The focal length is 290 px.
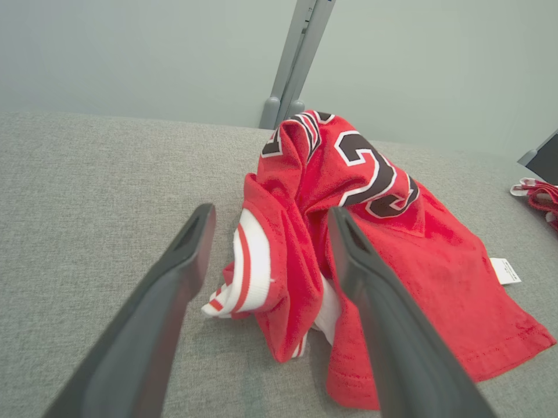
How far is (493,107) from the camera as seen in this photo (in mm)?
901

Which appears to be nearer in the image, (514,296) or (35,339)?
(35,339)

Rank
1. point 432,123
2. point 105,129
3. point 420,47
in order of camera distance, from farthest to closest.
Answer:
1. point 432,123
2. point 420,47
3. point 105,129

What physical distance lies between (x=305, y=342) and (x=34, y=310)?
165mm

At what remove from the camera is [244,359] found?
0.17 m

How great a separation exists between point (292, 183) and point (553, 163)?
137.3cm

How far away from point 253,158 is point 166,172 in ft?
0.31

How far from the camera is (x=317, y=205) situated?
0.17 meters

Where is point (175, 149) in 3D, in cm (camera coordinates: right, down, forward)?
(-10.6, -6.1, 28.2)

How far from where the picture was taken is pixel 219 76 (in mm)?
623

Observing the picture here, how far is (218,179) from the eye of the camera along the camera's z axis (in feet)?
0.88

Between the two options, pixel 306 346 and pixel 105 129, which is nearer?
pixel 306 346

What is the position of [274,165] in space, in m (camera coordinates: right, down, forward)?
(-0.003, -0.026, 0.168)

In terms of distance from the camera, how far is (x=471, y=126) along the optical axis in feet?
3.10

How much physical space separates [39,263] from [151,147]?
0.15 metres

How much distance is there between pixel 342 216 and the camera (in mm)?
99

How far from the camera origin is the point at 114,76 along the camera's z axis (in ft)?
1.84
